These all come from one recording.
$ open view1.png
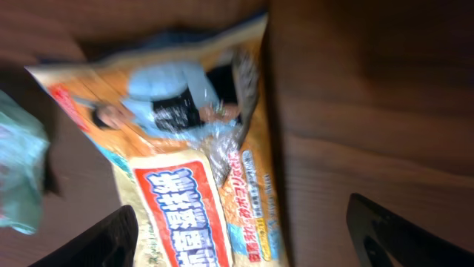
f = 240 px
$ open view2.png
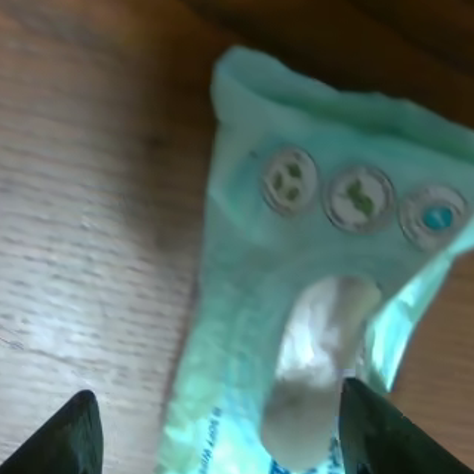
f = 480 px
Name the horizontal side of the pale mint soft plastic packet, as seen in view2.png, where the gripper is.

left

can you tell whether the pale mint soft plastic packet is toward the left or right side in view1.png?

left

